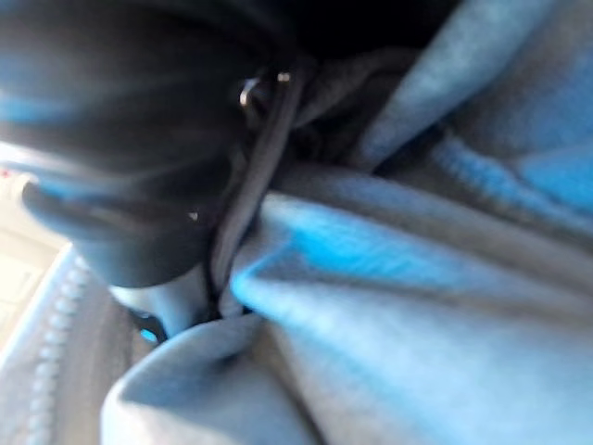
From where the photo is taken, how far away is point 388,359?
0.183 feet

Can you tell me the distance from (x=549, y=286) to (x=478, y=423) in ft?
0.094

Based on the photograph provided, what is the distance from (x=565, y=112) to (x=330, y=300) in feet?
0.219

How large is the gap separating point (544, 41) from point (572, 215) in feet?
0.126

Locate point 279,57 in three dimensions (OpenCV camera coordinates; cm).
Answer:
(-0.1, -4.2, 7.0)

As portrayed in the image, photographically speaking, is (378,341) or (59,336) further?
(59,336)

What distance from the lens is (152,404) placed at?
65mm

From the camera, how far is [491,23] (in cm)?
6.2

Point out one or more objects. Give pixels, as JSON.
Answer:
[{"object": "garment", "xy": [416, 305]}, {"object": "dark ribbed cover", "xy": [119, 139]}]

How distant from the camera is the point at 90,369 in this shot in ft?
0.260

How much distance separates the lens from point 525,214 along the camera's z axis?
0.223ft

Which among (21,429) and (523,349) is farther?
(21,429)

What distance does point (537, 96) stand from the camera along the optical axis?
6.7 cm

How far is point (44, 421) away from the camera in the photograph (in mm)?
70

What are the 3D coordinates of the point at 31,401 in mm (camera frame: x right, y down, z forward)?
(-62, 40, 71)

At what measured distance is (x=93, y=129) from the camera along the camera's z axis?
0.163 ft

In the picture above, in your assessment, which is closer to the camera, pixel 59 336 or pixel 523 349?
pixel 523 349

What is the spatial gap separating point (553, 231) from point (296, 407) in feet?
0.229
